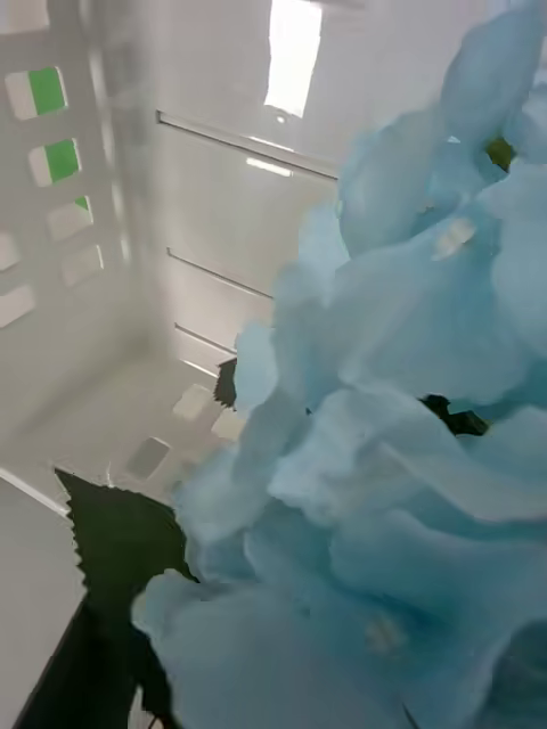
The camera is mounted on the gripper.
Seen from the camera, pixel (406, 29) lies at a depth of 120 millimetres.
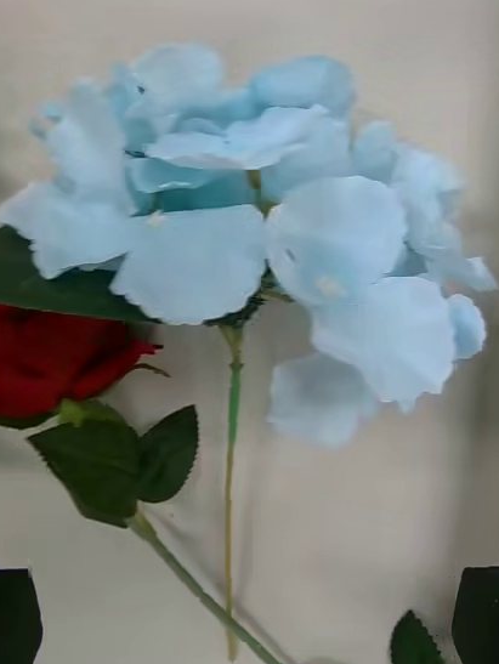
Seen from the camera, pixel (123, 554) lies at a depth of 265 millimetres.
